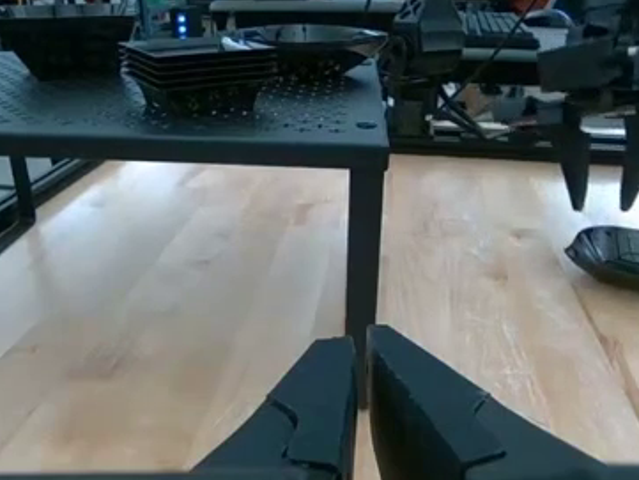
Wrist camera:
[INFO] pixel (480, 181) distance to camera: 0.669m
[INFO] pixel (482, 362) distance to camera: 0.370m
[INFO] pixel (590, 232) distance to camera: 0.493m
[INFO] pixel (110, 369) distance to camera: 0.359m
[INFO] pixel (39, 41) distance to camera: 0.351m
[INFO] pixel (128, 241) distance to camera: 0.518m
